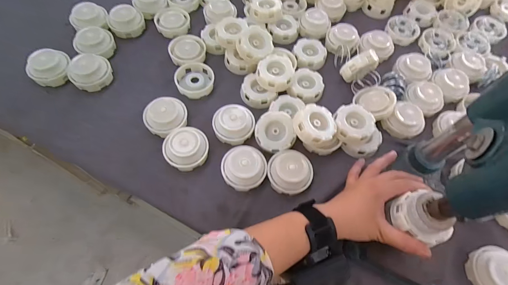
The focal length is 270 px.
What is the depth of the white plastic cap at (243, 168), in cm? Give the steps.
Opposite edges: (220, 168), (267, 168)
Real span ≈ 6.8 cm
Span in pixels = 267 - 220 = 47 px
Depth = focal length * real span / span in pixels = 270 * 6.8 / 47 = 39.1 cm
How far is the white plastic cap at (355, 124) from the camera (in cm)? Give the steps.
Opposite edges: (334, 121), (375, 121)
Real span ≈ 6.4 cm
Span in pixels = 375 - 334 = 41 px
Depth = focal length * real span / span in pixels = 270 * 6.4 / 41 = 42.1 cm
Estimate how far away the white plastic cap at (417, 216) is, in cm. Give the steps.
Opposite edges: (387, 218), (456, 218)
Real span ≈ 8.0 cm
Span in pixels = 456 - 387 = 69 px
Depth = focal length * real span / span in pixels = 270 * 8.0 / 69 = 31.3 cm
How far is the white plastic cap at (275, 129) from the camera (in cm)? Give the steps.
Opposite edges: (254, 134), (295, 134)
Real span ≈ 6.5 cm
Span in pixels = 295 - 254 = 41 px
Depth = focal length * real span / span in pixels = 270 * 6.5 / 41 = 42.8 cm
